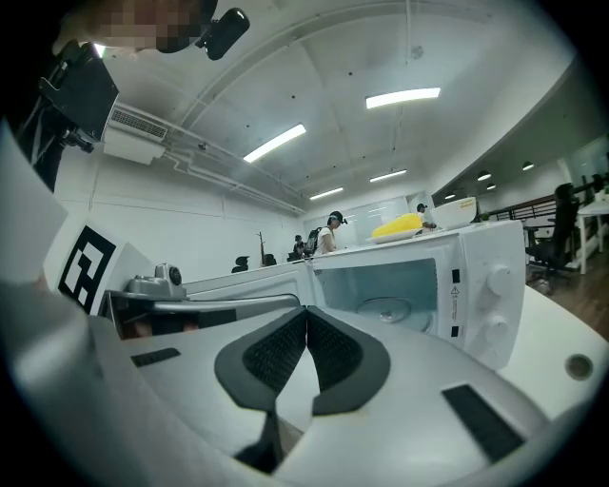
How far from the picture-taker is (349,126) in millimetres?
2958

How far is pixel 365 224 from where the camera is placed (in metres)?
5.433

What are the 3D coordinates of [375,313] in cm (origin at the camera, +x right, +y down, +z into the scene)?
(21.5, 22.3, 39.1)

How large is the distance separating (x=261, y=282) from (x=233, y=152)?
12.739ft

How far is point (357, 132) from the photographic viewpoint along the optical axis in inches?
124.54

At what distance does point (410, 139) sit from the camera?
309.5 centimetres

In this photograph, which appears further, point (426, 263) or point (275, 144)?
point (275, 144)

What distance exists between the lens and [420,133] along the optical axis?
9.121 ft

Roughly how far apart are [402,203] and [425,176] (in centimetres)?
136.6

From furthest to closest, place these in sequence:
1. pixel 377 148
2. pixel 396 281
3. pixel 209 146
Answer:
pixel 377 148 > pixel 209 146 > pixel 396 281

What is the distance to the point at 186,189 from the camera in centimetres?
264.8

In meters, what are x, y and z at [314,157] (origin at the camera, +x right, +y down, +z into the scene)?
(0.270, -2.620, 4.101)

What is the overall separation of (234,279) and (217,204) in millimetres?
3828

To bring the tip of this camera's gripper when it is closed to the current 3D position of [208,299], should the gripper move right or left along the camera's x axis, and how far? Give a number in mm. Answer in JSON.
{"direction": "left", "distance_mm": 170}

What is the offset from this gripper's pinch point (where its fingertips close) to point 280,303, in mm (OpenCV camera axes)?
(-15, 0, 8)

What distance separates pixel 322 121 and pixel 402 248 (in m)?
3.721

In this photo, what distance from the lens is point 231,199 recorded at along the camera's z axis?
3.714 m

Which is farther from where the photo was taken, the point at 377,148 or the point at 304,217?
the point at 304,217

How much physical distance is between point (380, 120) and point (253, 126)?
2962 mm

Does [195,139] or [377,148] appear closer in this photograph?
[195,139]

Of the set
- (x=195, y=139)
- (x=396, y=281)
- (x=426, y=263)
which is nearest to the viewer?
(x=426, y=263)

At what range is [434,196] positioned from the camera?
12.770ft

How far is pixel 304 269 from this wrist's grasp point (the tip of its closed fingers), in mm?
262

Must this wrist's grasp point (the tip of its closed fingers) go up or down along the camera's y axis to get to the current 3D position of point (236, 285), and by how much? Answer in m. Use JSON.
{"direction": "down", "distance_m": 0.034}

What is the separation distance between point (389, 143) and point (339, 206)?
3048mm

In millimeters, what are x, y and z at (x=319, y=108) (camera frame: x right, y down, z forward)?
(279, -2755, 2350)

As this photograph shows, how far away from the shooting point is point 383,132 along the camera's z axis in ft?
10.053
